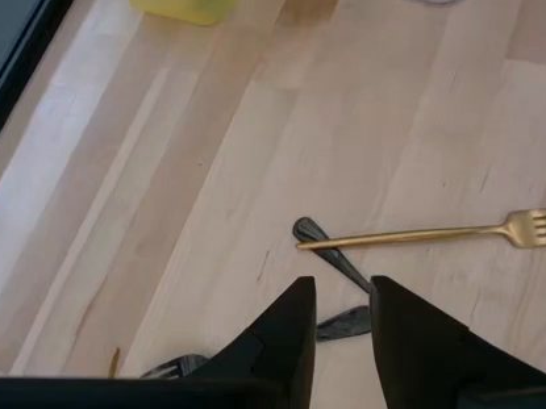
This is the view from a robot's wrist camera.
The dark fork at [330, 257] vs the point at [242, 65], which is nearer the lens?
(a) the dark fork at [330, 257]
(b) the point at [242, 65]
(a)
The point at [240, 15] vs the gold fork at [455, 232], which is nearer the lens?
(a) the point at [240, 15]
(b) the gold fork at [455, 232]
(b)
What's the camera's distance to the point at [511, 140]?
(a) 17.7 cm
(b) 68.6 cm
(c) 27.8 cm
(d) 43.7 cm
(c)
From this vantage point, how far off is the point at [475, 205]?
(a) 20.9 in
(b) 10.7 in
(b)
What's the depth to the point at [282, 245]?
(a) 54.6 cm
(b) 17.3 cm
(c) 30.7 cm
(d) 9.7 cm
(c)
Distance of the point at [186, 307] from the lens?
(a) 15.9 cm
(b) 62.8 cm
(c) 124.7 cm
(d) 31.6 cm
(d)
